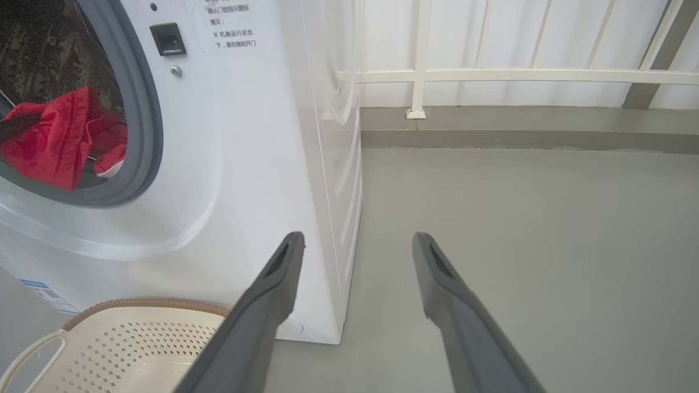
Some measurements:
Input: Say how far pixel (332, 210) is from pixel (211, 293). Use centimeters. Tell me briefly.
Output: About 22.5 cm.
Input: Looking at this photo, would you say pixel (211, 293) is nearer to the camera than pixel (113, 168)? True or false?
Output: False
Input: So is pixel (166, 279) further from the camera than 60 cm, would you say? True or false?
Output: False
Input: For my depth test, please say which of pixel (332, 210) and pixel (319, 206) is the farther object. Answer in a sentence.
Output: Pixel (332, 210) is further away.
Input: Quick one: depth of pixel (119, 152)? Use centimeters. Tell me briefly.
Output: Looks like 34.0 cm.
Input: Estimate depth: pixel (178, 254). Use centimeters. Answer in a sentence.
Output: The depth is 34.4 cm.
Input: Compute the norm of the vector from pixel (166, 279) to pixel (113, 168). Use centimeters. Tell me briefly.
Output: 16.8 cm
